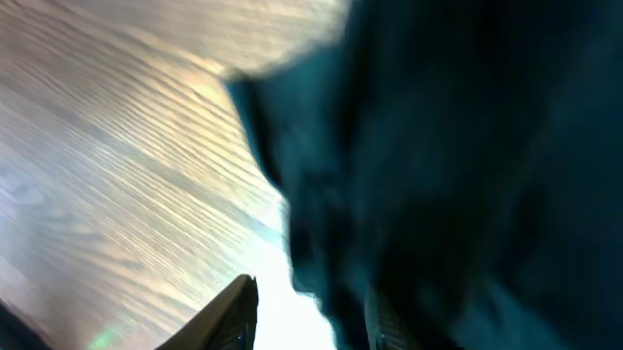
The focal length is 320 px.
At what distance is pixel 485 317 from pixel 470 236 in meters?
0.04

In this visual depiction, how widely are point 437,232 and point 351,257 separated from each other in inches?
1.74

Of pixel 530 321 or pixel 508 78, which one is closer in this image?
pixel 508 78

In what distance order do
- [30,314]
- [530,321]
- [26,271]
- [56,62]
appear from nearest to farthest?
[530,321] → [56,62] → [26,271] → [30,314]

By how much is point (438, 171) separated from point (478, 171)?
0.02m

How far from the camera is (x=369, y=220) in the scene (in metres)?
0.16

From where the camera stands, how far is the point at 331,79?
0.14 m

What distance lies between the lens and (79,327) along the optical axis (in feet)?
1.04

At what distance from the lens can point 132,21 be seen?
0.597ft

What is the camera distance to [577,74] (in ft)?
0.36

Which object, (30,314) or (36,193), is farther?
(30,314)

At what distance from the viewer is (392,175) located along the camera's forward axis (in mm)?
148

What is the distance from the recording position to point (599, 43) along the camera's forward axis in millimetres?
105

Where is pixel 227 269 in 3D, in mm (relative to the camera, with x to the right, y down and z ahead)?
(-54, 61, 206)

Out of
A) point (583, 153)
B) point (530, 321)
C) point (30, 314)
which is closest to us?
point (583, 153)

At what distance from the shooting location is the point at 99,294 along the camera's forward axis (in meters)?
0.28

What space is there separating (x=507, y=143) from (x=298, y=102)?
90 mm

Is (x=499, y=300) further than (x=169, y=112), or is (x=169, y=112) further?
(x=169, y=112)

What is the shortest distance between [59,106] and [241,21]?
0.17 metres

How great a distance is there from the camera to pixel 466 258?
145mm

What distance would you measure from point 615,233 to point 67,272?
38.7 centimetres

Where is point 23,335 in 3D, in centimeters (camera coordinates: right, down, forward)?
(-33.3, 18.6, 37.0)

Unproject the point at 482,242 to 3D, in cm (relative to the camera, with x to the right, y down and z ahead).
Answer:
(7.4, 2.9, 14.0)
